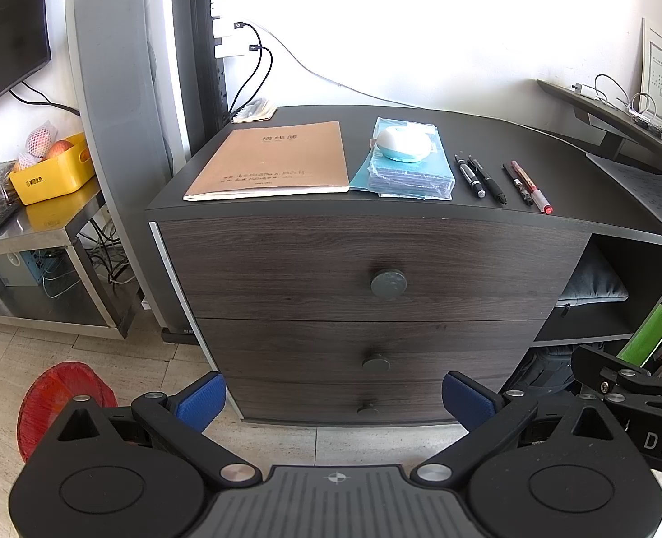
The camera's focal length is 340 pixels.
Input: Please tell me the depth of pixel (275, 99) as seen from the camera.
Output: I'd say 68.4 cm.
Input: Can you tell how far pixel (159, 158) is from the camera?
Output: I'd say 55.0 cm.
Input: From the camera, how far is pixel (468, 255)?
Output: 36.3 cm from the camera.
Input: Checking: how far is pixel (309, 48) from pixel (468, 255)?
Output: Approximately 56.0 cm.
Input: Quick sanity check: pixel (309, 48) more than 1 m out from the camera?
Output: no
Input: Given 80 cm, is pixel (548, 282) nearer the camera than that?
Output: yes
